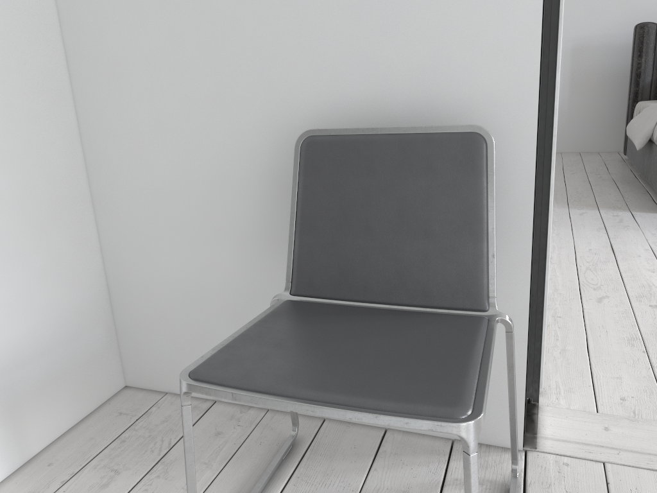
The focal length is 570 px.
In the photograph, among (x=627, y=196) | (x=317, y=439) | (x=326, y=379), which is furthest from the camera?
(x=627, y=196)

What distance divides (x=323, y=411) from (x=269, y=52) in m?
0.87

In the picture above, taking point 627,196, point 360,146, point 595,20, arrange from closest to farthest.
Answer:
point 360,146 → point 627,196 → point 595,20

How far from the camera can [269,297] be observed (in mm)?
1522

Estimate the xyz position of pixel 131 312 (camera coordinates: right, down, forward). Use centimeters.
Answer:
(-59, 21, 171)

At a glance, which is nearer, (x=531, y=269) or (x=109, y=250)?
(x=531, y=269)

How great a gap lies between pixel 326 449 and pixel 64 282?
2.74 ft

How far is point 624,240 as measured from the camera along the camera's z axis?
2.91 m

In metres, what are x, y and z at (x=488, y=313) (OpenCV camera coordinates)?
(0.31, 0.13, 1.11)

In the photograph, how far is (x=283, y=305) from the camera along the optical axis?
1.20 metres

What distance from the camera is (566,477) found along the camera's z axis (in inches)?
51.0

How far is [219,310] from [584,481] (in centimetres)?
100

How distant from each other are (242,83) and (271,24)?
0.51ft

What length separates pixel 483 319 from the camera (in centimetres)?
108

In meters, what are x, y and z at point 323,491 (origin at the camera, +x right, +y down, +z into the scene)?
(-0.01, 0.56, 1.30)

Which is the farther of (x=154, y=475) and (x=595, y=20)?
(x=595, y=20)

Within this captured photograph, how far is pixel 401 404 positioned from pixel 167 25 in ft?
3.56

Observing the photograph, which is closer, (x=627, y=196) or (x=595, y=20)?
(x=627, y=196)

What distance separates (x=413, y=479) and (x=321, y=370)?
22.5 inches

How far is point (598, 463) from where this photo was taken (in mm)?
1334

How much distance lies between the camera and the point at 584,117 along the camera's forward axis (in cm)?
562

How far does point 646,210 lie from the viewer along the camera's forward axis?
11.3 ft

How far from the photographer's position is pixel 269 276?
1502 mm
